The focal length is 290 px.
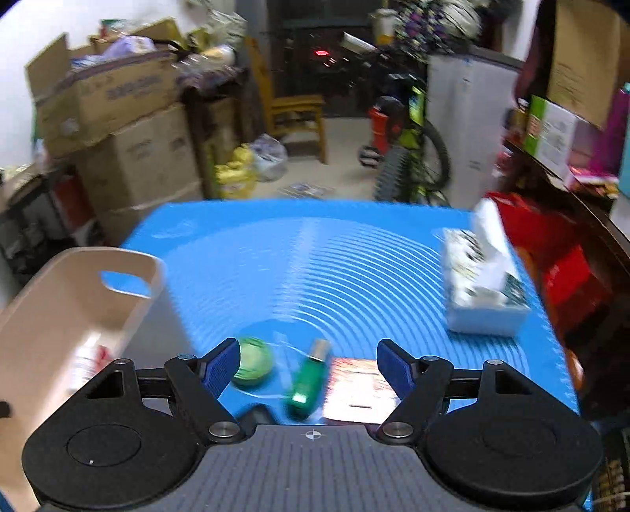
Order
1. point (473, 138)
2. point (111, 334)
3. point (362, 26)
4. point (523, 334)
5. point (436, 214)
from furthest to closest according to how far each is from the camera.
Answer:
point (362, 26), point (473, 138), point (436, 214), point (111, 334), point (523, 334)

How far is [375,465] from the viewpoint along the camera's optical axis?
0.047 metres

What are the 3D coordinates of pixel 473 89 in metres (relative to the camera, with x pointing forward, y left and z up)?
(0.905, -0.667, 0.784)

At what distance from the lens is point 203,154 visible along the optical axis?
3.642ft

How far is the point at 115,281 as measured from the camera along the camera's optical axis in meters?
0.387

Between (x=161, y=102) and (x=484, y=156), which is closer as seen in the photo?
(x=161, y=102)

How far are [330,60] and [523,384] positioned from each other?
10.024 ft

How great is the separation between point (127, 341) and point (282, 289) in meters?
0.212

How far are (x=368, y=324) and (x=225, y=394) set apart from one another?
0.165 m

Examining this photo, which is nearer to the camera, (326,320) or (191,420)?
(191,420)

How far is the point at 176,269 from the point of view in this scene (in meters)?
0.399

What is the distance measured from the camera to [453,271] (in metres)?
0.292

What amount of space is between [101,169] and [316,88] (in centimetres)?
246.2

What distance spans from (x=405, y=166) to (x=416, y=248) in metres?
0.313

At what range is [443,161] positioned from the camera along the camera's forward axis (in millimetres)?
1144

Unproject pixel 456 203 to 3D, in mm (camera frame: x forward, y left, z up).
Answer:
(1295, -705, 364)

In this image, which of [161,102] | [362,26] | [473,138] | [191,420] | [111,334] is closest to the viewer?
[191,420]

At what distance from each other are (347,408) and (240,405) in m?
0.104

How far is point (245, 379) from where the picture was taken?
25.1cm

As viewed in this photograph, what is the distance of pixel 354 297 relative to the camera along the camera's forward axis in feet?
1.115

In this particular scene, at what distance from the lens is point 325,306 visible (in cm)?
33.4

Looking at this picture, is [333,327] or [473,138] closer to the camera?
[333,327]

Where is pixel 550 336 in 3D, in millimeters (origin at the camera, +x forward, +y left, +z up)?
(267, -288, -71)
